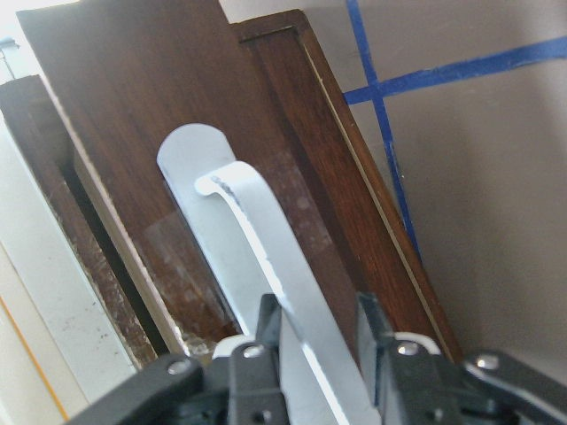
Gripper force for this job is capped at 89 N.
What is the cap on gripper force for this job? 89 N
Find the depth of the spot at pixel 300,49. (Unit: centimeters) About 29.5cm.
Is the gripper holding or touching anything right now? Its jaws are positioned around a white handle, though it isn't clear whether they are touching it.
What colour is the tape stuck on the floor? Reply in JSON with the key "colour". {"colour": "blue"}
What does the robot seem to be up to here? Opening or closing a drawer or cabinet
Distance from camera: which is greater, the white handle near 257,229 or the spot at pixel 385,295? The spot at pixel 385,295.
Distance from the white handle near 257,229 to the spot at pixel 504,230? (Unit: centimeters) About 17.6cm.
